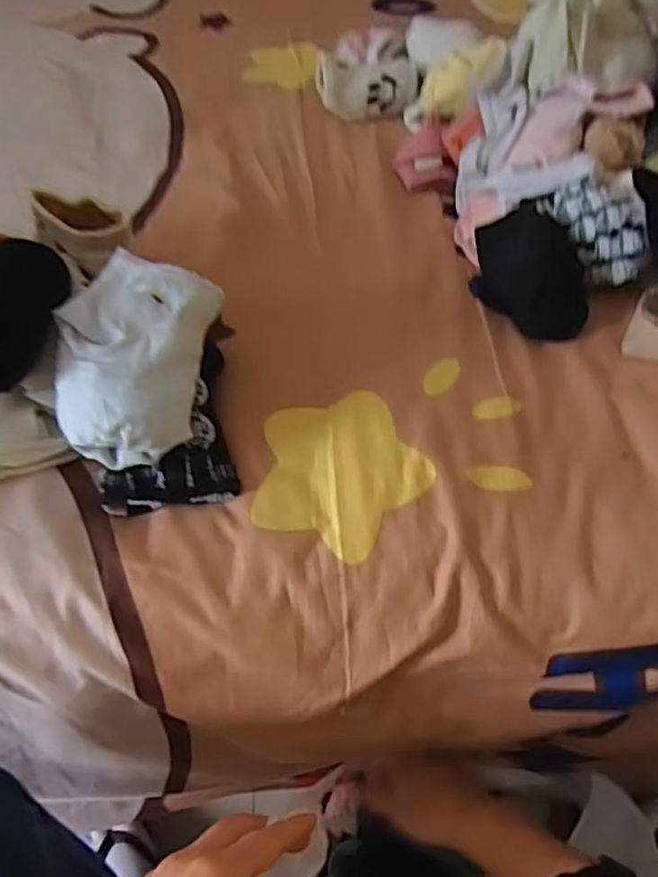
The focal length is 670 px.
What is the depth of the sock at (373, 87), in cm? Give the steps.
Edges: (315, 84), (418, 91)
Physical size ≈ 10.5 cm
Size in the image = √((418 - 315)² + (91 - 84)²) = 103 px
Depth = focal length × physical size / size in the image = 670 × 10.5 / 103 = 68.3 cm
